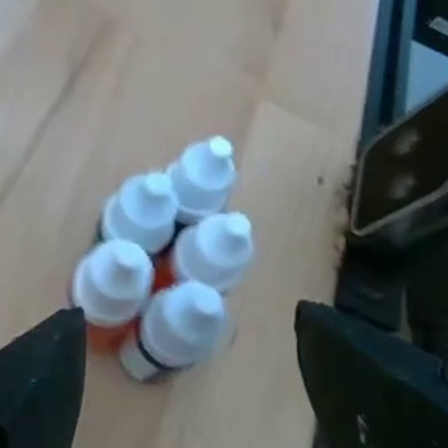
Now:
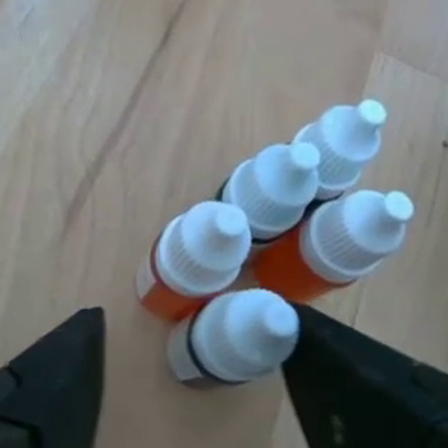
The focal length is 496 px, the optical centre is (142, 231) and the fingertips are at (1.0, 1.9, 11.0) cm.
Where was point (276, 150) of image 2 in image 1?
[137, 180]
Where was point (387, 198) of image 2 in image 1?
[229, 219]
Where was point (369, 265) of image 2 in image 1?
[226, 280]
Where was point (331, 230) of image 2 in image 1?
[190, 249]
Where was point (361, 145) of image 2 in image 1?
[216, 176]
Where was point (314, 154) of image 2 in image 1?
[166, 182]
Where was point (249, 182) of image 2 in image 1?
[117, 208]
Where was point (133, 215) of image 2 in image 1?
[32, 241]
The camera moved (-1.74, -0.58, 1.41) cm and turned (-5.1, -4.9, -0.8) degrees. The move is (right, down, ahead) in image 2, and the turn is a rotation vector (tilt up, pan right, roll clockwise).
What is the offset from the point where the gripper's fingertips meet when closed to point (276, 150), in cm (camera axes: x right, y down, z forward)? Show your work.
In image 1: (137, 180)
Lens distortion: small
Corrected for the turn = (137, 180) rotated by (5.1, 4.9, 0.8) degrees = (181, 135)
Disparity in x = 181 - 276 = -95 px
Pixels from centre = 181 - 142 = 39 px
Depth = (focal length * move right - pixels from centre * move ahead) / disparity = (496 * (-1.74) - 39 * 1.41) / (-95) = (-863.04 - 54.99) / (-95) = -918.03 / (-95) = 9.7 cm
Right of the camera = (x - centre x) * depth / focal length = (276 - 142) * 9.7 / 496 = 2.6 cm
Down from the camera = (y - centre y) * depth / focal length = (150 - 231) * 9.7 / 496 = -1.6 cm
Offset = (right, down, depth) - fingertips = (2.6, -1.6, 9.7) - (1.0, 1.9, 11.0) = (1.6, -3.5, -1.3) cm
Would the fingertips close on that exact spot? no
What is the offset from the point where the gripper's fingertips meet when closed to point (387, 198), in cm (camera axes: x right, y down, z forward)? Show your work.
In image 1: (229, 219)
Lens distortion: small
Corrected for the turn = (229, 219) rotated by (5.1, 4.9, 0.8) degrees = (275, 175)
Disparity in x = 275 - 387 = -112 px
Pixels from centre = 275 - 142 = 133 px
Depth = (focal length * move right - pixels from centre * move ahead) / disparity = (496 * (-1.74) - 133 * 1.41) / (-112) = (-863.04 - 187.53) / (-112) = -1050.57 / (-112) = 9.4 cm
Right of the camera = (x - centre x) * depth / focal length = (387 - 142) * 9.4 / 496 = 4.6 cm
Down from the camera = (y - centre y) * depth / focal length = (198 - 231) * 9.4 / 496 = -0.6 cm
Offset = (right, down, depth) - fingertips = (4.6, -0.6, 9.4) - (1.0, 1.9, 11.0) = (3.6, -2.5, -1.6) cm
Would the fingertips close on that exact spot? no
